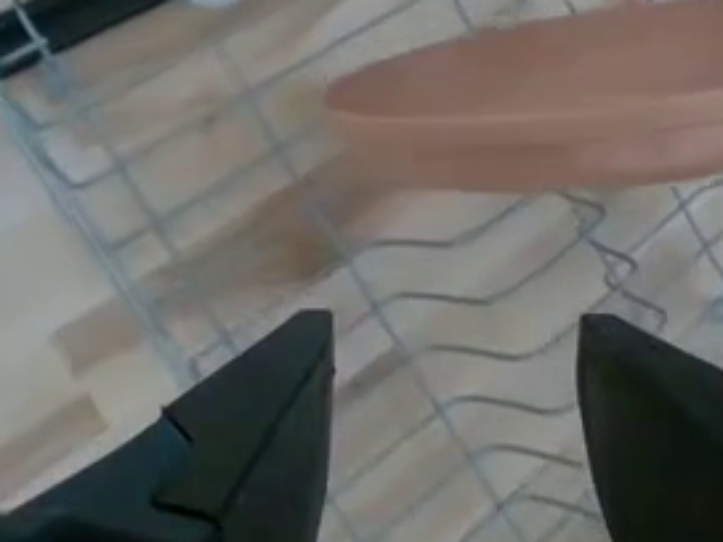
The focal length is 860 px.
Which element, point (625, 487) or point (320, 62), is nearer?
point (625, 487)

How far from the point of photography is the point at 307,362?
89 millimetres

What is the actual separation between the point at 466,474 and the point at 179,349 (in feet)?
0.484

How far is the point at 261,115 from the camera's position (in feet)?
1.250

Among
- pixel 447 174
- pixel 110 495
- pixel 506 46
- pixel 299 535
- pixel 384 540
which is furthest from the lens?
pixel 384 540

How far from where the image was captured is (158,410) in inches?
14.06

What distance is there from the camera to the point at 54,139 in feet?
1.138

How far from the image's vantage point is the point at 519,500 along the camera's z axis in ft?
1.377

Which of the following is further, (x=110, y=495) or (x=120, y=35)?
(x=120, y=35)

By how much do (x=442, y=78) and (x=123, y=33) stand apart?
0.144 meters

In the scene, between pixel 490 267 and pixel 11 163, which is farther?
pixel 490 267

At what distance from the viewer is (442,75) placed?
1.006ft

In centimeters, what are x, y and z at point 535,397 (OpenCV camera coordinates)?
(8.6, 6.2, 42.7)

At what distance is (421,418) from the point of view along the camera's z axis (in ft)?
1.323

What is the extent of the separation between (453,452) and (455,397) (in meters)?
0.026

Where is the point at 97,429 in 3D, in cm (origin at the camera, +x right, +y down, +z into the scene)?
(-10.4, 6.2, 34.7)

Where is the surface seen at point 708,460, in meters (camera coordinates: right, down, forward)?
(0.029, 0.016, 0.072)

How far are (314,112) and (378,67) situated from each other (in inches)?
3.16

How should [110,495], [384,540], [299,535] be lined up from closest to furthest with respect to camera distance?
[110,495] < [299,535] < [384,540]

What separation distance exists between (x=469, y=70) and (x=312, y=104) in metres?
0.102

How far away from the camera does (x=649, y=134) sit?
0.595 ft

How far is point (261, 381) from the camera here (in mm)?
84
